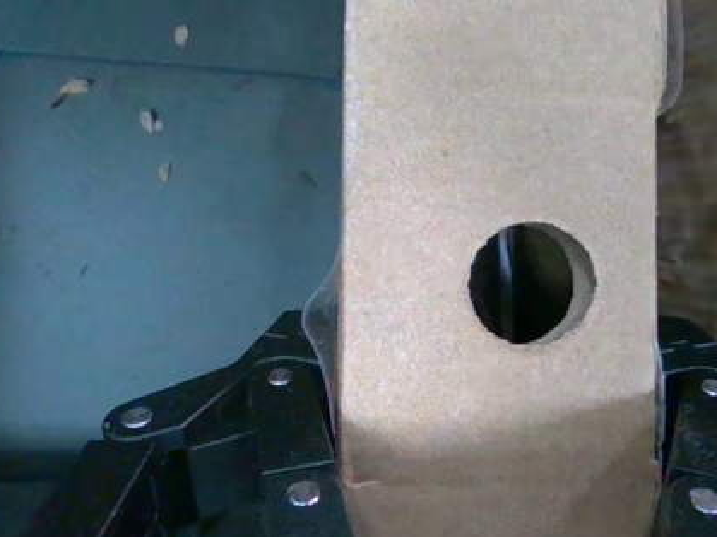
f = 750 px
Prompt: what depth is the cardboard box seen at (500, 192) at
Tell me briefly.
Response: About 4.5 inches.

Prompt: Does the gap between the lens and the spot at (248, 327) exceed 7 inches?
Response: Yes.

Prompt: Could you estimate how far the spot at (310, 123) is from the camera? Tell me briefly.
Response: Looks like 12.2 inches.

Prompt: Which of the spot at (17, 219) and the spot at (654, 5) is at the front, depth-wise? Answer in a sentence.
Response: The nearer one is the spot at (654, 5).

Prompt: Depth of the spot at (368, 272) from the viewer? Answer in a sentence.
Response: The spot at (368, 272) sits about 4.5 inches away.

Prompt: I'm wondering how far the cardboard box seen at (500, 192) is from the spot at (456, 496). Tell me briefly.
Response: Best guess: 1.9 inches.

